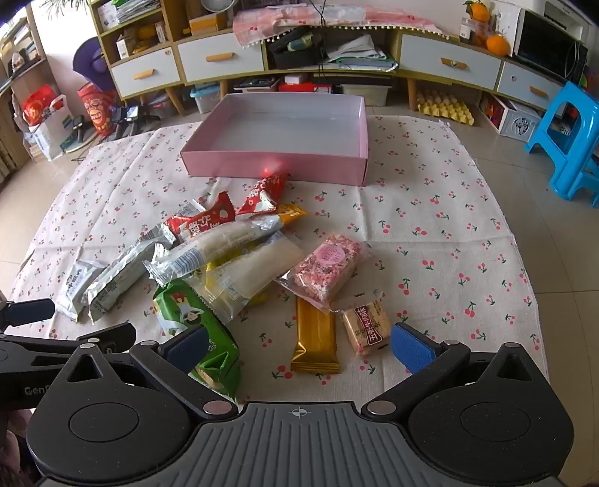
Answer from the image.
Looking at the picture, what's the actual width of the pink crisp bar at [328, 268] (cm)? roughly 4.0 cm
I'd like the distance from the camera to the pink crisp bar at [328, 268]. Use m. roughly 0.244 m
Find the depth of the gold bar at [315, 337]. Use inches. roughly 9.0 in
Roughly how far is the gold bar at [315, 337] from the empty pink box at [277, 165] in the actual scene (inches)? roughly 8.6 in
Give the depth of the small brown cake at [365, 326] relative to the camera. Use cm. roughly 22.3 cm
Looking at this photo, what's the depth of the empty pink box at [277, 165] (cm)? roughly 33.9 cm
